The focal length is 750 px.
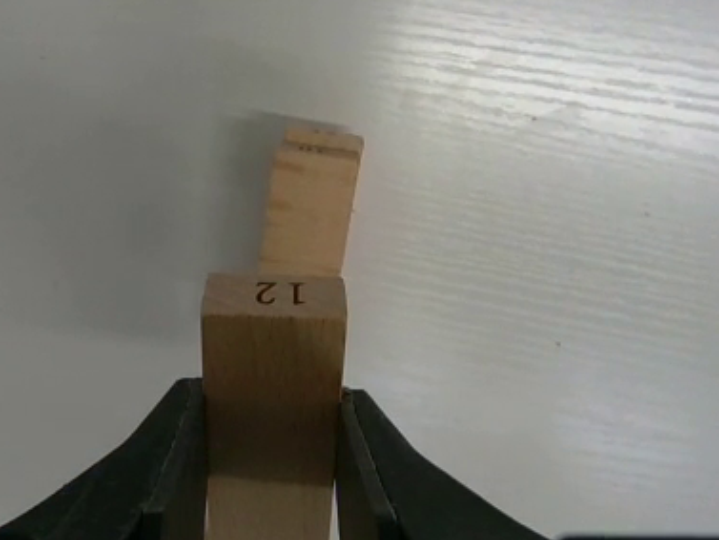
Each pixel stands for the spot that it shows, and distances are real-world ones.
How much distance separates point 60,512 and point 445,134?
0.197 meters

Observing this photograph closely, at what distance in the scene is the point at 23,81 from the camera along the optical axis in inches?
9.50

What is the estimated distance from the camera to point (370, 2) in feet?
0.781

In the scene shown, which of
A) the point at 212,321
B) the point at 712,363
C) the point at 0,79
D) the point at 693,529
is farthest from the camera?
the point at 693,529

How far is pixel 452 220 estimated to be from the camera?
26.1 centimetres

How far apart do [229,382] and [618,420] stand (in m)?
0.200

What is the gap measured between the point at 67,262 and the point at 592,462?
209 mm

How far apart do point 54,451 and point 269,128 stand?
15.4cm

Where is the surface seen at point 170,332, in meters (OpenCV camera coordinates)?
(-0.070, 0.023, 0.271)

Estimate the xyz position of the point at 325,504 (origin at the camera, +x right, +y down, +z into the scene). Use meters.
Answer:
(-0.007, 0.045, 0.142)

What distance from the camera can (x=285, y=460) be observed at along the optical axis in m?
0.136

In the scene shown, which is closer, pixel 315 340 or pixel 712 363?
pixel 315 340

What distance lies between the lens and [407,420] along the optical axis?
0.284 m

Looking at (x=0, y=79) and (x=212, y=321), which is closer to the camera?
(x=212, y=321)

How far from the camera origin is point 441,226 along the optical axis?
0.261 m

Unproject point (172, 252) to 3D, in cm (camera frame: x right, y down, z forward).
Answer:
(-6.6, -0.6, 26.1)

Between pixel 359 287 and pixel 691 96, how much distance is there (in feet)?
0.403

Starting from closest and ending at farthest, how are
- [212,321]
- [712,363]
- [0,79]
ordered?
[212,321]
[0,79]
[712,363]

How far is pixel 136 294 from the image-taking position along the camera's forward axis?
0.266 m

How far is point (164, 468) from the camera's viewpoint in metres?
0.093

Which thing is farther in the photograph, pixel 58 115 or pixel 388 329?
pixel 388 329

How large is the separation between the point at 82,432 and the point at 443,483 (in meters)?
0.228

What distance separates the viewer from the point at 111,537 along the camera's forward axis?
6.9 cm
